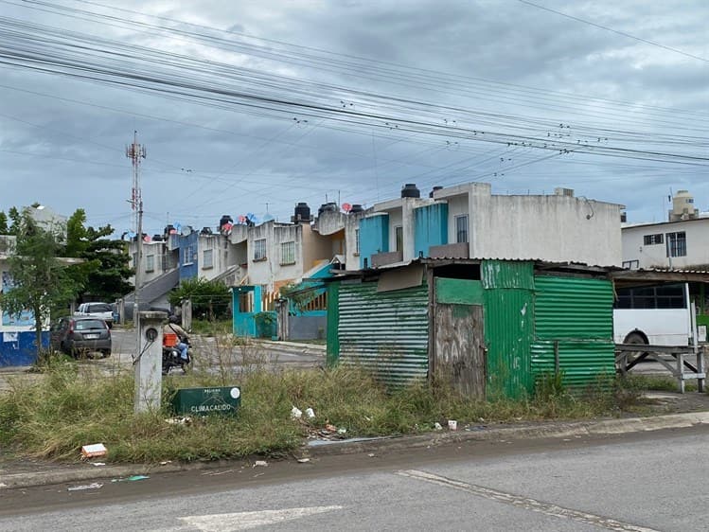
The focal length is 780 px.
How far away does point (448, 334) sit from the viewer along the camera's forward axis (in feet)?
42.6

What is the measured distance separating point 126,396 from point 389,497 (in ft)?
15.6

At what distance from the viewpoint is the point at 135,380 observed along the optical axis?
10201 millimetres

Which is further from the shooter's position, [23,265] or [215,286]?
[215,286]

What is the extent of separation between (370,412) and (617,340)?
15775mm

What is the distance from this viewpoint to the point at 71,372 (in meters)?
11.4

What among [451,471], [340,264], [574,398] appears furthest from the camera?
[340,264]

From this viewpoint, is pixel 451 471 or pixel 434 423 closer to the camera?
pixel 451 471

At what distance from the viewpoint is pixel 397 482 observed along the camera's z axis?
8.28 m

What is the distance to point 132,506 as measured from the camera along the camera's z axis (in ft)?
23.9

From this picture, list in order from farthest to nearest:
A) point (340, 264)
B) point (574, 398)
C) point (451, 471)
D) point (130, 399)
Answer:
point (340, 264), point (574, 398), point (130, 399), point (451, 471)

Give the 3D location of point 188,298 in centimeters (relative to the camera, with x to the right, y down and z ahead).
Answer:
(-1030, 203, 4862)

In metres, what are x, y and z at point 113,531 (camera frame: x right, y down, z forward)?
(-1.96, 2.15, 6.34)

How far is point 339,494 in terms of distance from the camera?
766 cm

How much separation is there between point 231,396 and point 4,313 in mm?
15248

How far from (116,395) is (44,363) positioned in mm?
2304

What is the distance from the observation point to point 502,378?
43.3 feet

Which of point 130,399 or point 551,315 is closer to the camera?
point 130,399

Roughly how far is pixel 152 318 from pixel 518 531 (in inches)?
232

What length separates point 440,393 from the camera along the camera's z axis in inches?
495

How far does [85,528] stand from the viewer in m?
6.47

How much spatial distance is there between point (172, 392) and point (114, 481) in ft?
6.82

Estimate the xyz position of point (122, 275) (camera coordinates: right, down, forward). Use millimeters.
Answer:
(-17194, 738, 57990)
